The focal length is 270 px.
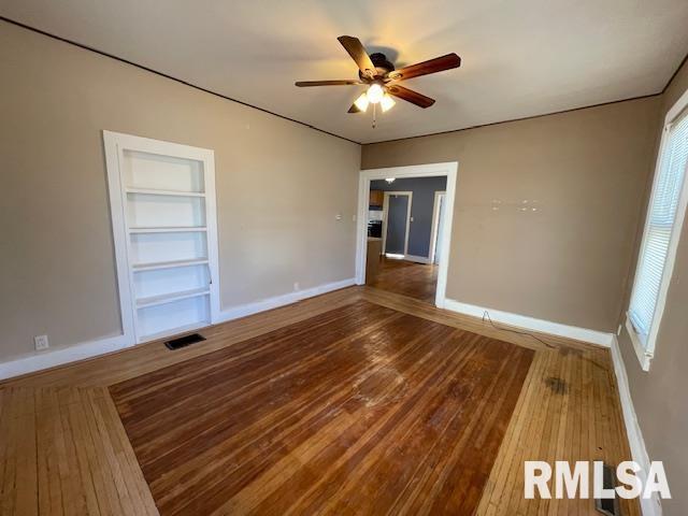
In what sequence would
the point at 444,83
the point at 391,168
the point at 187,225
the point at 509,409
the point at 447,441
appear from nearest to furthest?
1. the point at 447,441
2. the point at 509,409
3. the point at 444,83
4. the point at 187,225
5. the point at 391,168

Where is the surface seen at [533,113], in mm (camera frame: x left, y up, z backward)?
(-2269, 1729, -3225)

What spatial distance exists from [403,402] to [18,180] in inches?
137

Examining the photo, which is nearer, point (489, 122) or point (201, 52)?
point (201, 52)

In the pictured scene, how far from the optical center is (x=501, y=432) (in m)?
1.84

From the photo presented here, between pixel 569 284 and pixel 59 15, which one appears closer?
pixel 59 15

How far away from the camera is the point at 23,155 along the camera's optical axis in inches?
82.9

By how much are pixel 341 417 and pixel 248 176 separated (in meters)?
2.97

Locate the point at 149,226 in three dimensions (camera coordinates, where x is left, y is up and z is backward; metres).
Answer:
(2.08, 0.34, -2.89)

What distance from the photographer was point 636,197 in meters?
2.83

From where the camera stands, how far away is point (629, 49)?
6.49ft

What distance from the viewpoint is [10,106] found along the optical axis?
2031 mm

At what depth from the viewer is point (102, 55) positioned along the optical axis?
2346 mm

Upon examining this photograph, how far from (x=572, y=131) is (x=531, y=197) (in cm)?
79

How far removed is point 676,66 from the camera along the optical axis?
7.04 ft

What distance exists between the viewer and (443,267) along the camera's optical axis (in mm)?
4270

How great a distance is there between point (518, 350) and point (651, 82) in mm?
2795

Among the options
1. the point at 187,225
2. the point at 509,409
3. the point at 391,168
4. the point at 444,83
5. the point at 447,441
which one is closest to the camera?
the point at 447,441

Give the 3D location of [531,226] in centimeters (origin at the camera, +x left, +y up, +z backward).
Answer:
(-241, 41, -346)

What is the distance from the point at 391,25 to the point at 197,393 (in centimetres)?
307

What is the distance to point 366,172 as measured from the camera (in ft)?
16.7

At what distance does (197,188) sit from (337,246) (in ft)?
8.22
